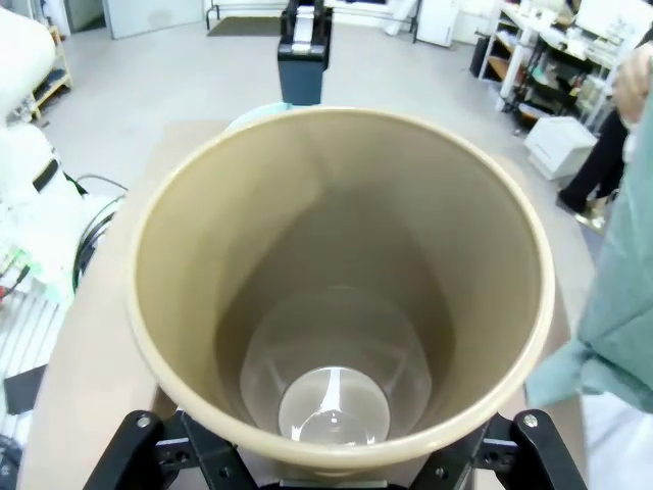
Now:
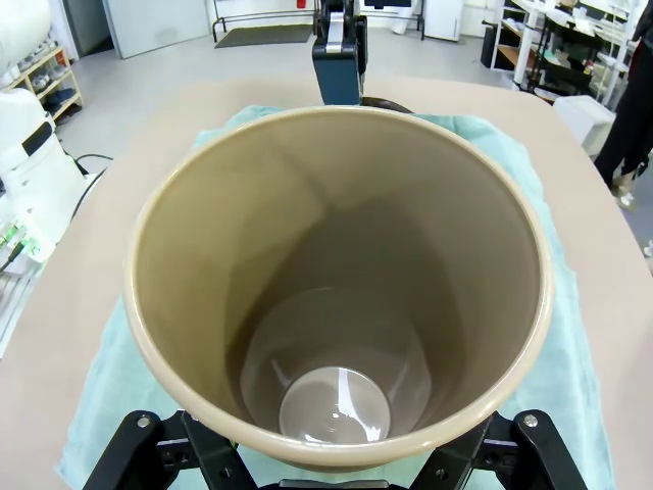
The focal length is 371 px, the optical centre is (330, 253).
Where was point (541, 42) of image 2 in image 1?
[531, 59]
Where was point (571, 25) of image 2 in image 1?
[563, 46]
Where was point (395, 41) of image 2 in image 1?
[386, 42]
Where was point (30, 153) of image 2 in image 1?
[39, 189]
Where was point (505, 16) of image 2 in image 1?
[499, 29]
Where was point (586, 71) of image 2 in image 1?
[572, 93]
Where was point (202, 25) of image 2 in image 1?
[196, 10]
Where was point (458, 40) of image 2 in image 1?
[450, 46]
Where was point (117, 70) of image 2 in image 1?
[109, 52]
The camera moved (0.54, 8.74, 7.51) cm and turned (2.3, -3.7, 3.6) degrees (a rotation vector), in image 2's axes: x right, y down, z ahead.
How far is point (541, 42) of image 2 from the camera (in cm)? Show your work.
In image 1: (531, 59)
Lens distortion: too large to triangulate
Estimated depth ≈ 186.0 cm
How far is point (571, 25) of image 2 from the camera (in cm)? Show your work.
In image 1: (563, 46)
Lens distortion: too large to triangulate
Estimated depth ≈ 168.0 cm
